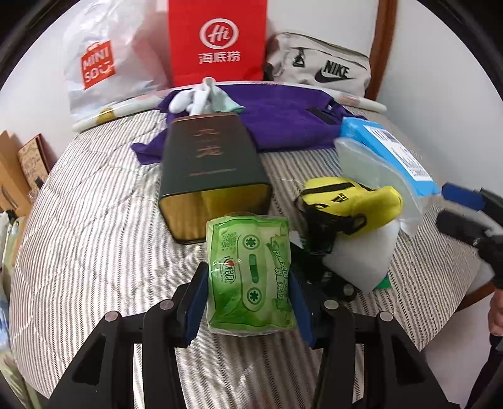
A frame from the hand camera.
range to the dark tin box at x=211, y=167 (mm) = 128
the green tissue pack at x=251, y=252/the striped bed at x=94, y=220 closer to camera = green tissue pack
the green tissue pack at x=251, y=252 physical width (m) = 0.05
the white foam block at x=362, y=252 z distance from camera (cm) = 12
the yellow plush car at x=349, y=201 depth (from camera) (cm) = 12
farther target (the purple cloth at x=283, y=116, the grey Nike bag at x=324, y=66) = grey Nike bag
